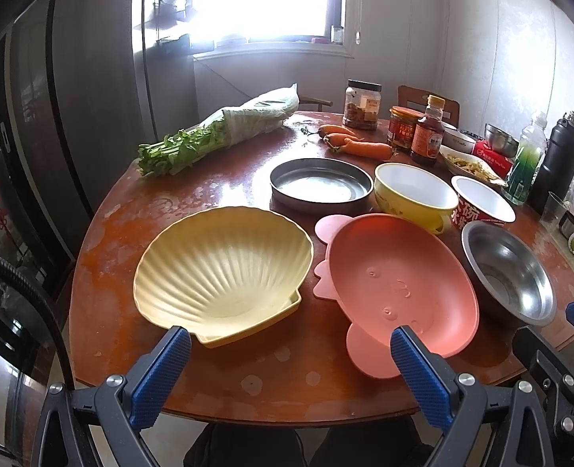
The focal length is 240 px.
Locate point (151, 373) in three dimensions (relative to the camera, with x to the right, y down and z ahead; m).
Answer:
(-0.050, 0.049, 0.068)

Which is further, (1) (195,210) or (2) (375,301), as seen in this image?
(1) (195,210)

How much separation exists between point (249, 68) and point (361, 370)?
1.506 metres

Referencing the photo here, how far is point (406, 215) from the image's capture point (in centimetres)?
24.6

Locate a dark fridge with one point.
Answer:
(37, 139)

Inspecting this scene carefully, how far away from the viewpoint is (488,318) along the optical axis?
0.170 meters

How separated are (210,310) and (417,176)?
31.0cm

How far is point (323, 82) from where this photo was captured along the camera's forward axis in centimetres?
124.5

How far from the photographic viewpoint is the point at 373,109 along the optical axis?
57.4 centimetres

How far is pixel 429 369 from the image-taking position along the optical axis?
68mm

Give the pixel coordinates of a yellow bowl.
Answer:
(414, 196)

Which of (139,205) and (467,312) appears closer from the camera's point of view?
(467,312)

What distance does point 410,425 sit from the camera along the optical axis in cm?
26.4

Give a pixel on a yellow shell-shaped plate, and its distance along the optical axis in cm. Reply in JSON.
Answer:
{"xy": [224, 274], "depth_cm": 20.8}

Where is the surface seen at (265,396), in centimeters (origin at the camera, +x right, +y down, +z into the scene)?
(-1.5, 10.6, 13.3)

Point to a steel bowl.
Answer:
[509, 274]

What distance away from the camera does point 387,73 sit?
117.9cm

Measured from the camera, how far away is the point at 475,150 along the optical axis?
0.469 meters

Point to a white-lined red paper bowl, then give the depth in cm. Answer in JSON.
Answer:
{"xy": [484, 200], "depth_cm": 28.5}

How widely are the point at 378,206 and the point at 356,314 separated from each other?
0.180 metres

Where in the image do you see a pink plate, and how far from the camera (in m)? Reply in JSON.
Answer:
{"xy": [402, 286], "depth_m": 0.200}

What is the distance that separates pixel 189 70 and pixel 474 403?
151.2 cm

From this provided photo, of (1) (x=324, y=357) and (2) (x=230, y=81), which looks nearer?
(1) (x=324, y=357)
